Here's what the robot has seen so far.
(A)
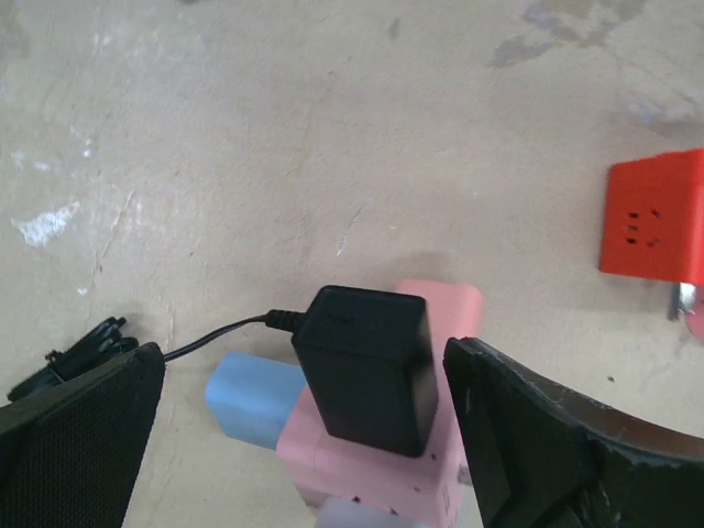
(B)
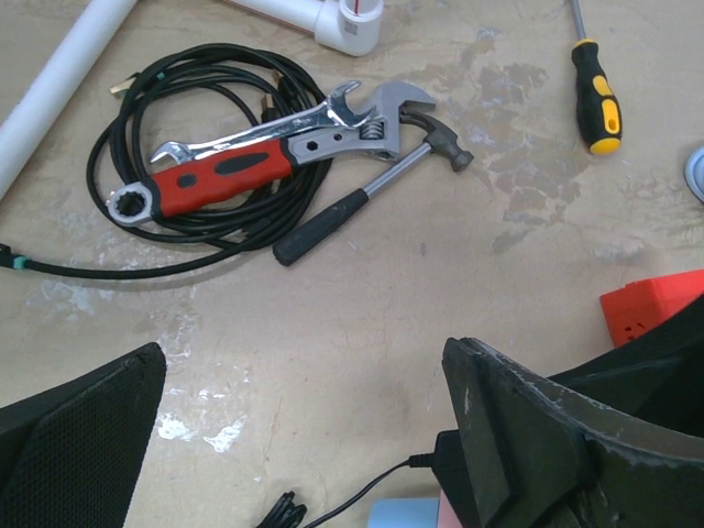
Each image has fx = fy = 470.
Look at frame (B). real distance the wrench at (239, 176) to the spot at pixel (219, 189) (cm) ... 1.7
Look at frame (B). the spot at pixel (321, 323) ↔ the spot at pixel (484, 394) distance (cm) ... 21.9
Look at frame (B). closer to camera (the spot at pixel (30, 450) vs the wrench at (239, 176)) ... spot at pixel (30, 450)
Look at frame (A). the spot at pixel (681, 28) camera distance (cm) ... 25.8
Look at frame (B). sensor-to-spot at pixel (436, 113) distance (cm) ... 38.7
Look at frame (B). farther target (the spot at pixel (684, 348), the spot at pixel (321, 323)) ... spot at pixel (321, 323)
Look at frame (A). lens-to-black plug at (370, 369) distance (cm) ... 12.5
